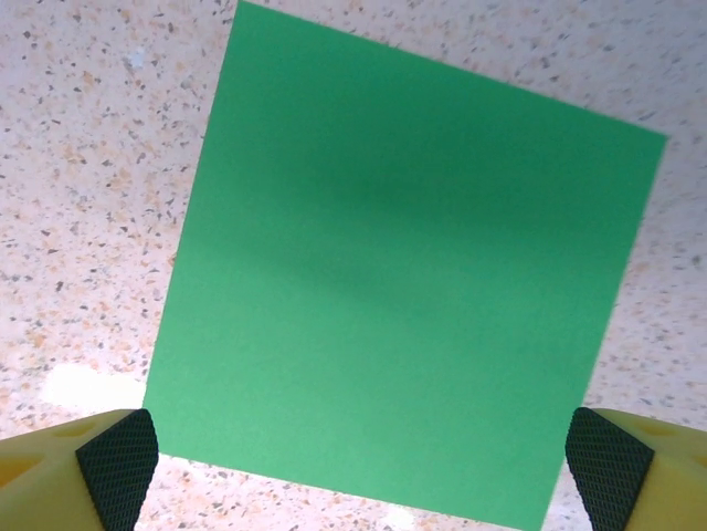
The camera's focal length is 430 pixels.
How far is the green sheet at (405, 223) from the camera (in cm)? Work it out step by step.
Real span ~ 18.9 cm
Edge pixels: (326, 488), (453, 68)
Span in the image = sqrt((453 - 326)**2 + (488 - 68)**2) = 439 px
Distance from the camera = focal length * real span / span in the image = 430 * 18.9 / 439 = 18.5 cm
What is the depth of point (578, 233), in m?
0.188
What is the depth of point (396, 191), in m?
0.181
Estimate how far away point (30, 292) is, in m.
0.175
